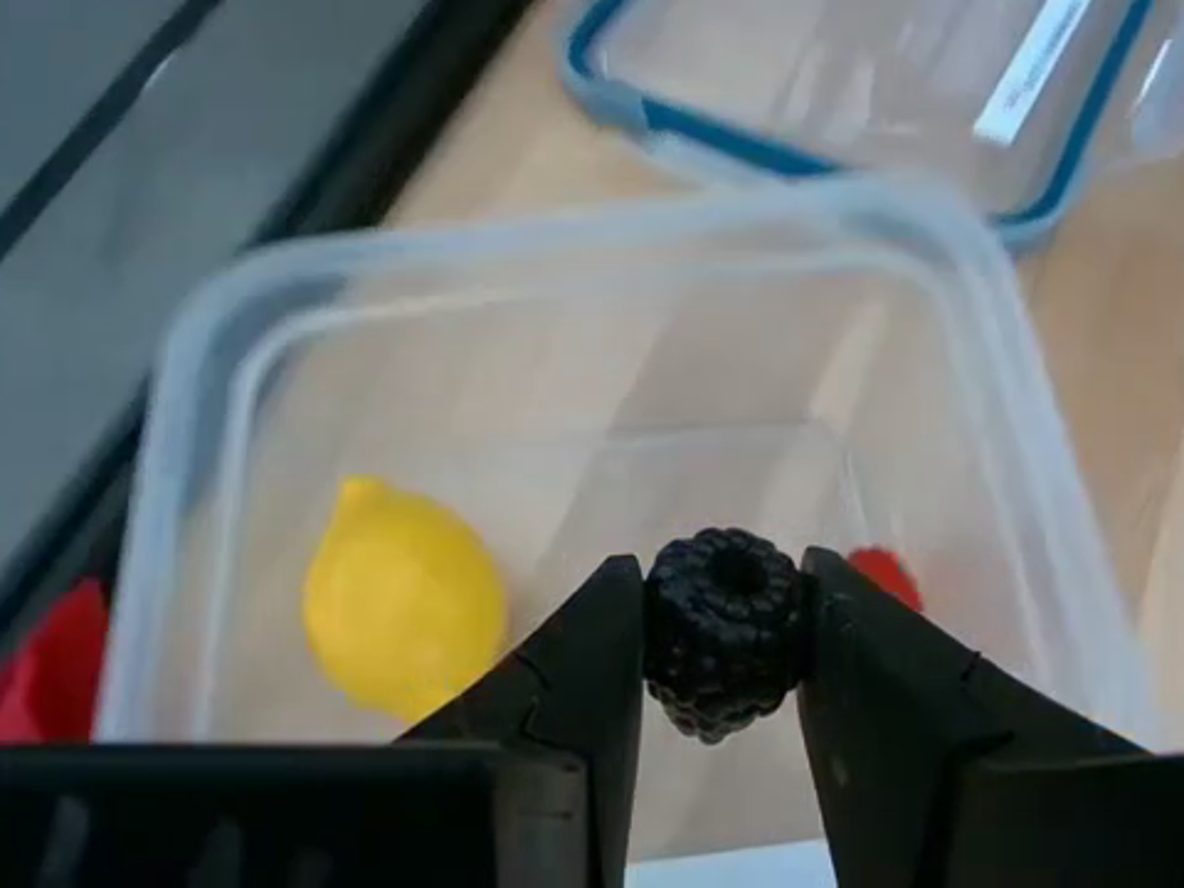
the small blackberry seen at x=726, y=583 vs the yellow toy lemon seen at x=403, y=603 nearer ... the small blackberry
the yellow toy lemon seen at x=403, y=603 - width ... 42 mm
